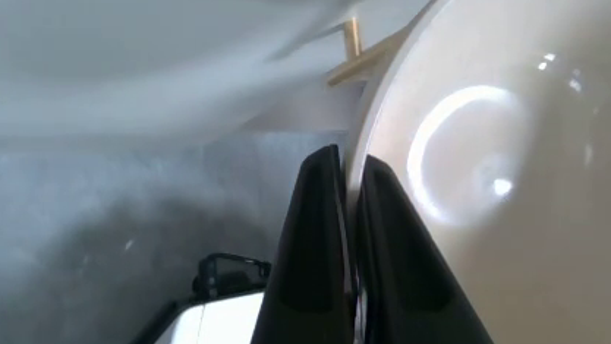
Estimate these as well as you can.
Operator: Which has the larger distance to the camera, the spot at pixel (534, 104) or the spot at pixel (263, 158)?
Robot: Ranking the spot at pixel (534, 104) and the spot at pixel (263, 158) by depth, the farther comes out as the spot at pixel (263, 158).
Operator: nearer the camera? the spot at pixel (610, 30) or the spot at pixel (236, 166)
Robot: Between the spot at pixel (610, 30) and the spot at pixel (236, 166), the one closer to the camera is the spot at pixel (610, 30).
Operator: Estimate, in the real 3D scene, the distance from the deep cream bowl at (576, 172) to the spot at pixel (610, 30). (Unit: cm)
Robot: A string stretched from the deep cream bowl at (576, 172) to the spot at pixel (610, 30) would measure 5.1 cm.
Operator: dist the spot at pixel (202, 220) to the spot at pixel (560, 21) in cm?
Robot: The spot at pixel (202, 220) and the spot at pixel (560, 21) sit about 71.3 cm from each other.
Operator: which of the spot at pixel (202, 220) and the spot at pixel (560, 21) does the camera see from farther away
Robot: Of the spot at pixel (202, 220) and the spot at pixel (560, 21), the more remote from the camera is the spot at pixel (202, 220).
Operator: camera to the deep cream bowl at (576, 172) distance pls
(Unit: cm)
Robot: Looking through the camera, the deep cream bowl at (576, 172) is about 17.8 cm away.
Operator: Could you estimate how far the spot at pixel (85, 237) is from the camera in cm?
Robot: The distance from the camera to the spot at pixel (85, 237) comes out to 71.1 cm.
